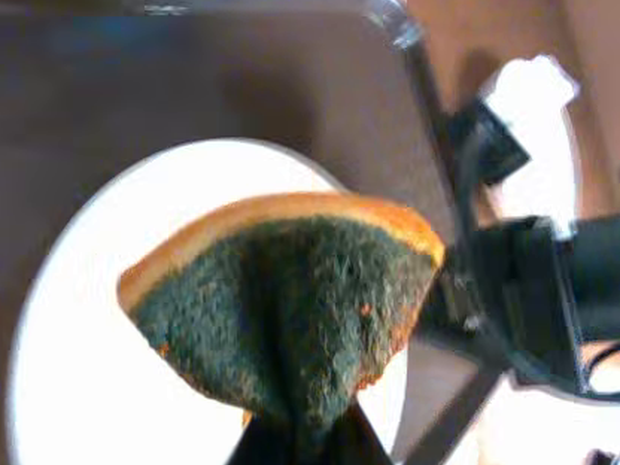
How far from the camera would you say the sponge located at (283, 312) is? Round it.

Roughly 8 centimetres.

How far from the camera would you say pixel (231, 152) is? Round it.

Roughly 23 centimetres.

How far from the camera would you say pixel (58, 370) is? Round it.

Roughly 17 centimetres.

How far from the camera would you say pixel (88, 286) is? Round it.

Roughly 18 centimetres.

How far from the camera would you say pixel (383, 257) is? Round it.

Roughly 8 centimetres.

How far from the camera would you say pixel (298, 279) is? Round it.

Roughly 8 centimetres.

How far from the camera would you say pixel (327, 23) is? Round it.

That's 31 centimetres.

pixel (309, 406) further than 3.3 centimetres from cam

Yes.

